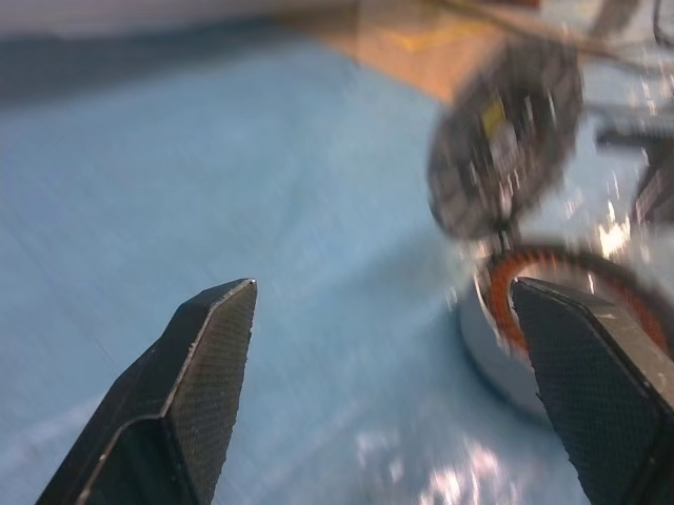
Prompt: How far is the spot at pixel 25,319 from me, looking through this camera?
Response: 182 millimeters

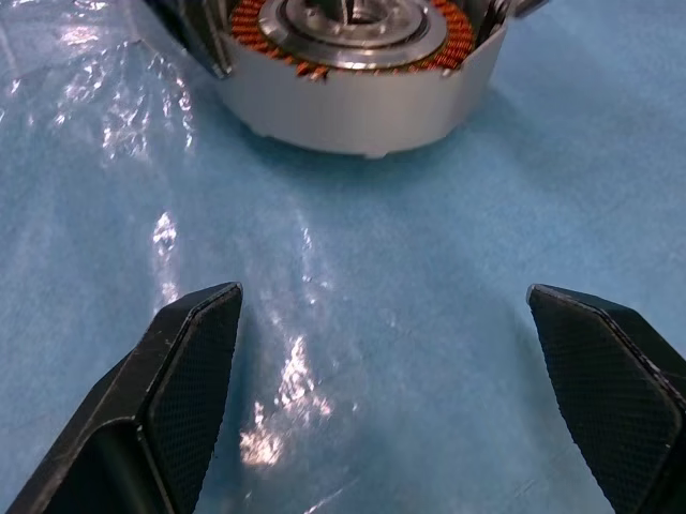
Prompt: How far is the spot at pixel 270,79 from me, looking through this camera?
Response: 114 millimeters

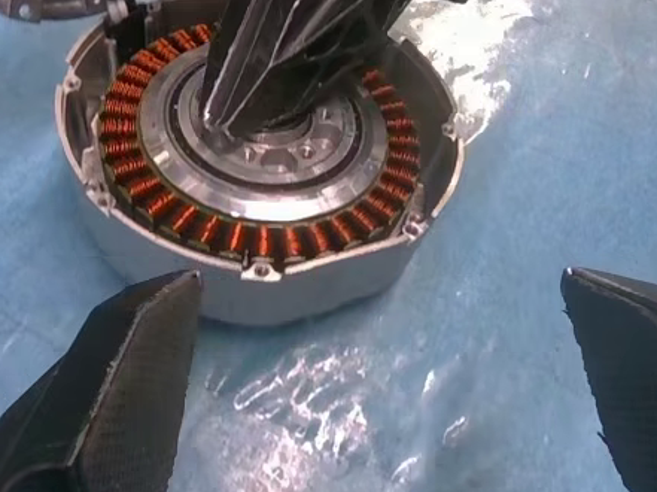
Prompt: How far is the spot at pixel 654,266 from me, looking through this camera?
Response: 186 millimeters

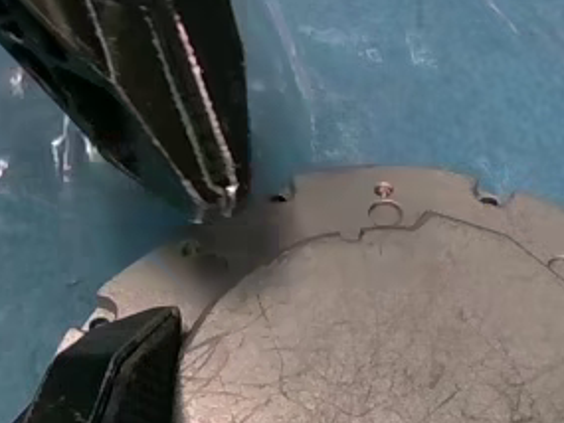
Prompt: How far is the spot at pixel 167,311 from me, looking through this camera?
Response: 99 millimeters

